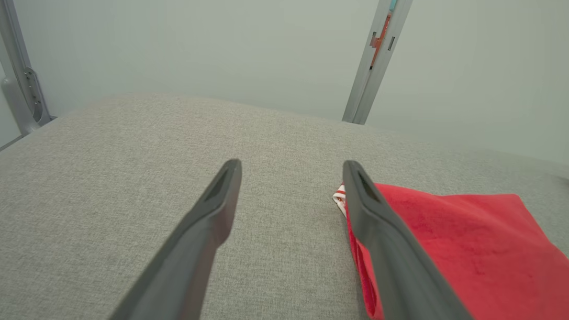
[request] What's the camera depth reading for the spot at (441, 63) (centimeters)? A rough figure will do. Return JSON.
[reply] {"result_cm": 68}
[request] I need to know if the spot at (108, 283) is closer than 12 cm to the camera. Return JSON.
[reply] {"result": false}
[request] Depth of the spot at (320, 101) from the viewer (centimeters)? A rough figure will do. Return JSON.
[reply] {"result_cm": 77}
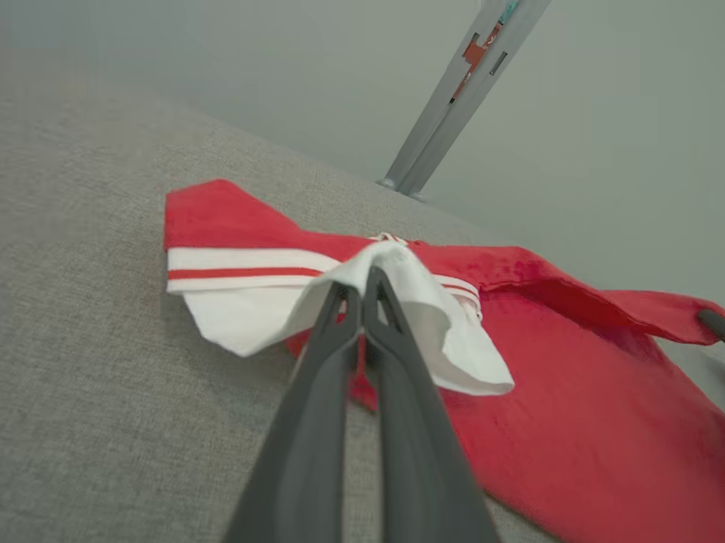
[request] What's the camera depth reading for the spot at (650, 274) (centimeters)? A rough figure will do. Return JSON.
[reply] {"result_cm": 84}
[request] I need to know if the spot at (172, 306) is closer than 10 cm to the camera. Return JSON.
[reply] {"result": false}
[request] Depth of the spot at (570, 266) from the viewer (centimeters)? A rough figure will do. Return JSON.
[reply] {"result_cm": 82}
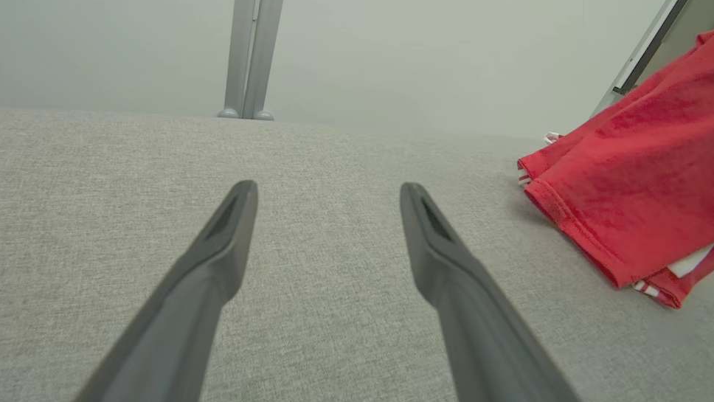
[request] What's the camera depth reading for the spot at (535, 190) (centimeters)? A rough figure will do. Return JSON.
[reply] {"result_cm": 34}
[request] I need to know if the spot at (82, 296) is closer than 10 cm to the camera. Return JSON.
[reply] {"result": false}
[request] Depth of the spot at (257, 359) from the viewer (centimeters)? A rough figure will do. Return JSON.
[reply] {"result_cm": 17}
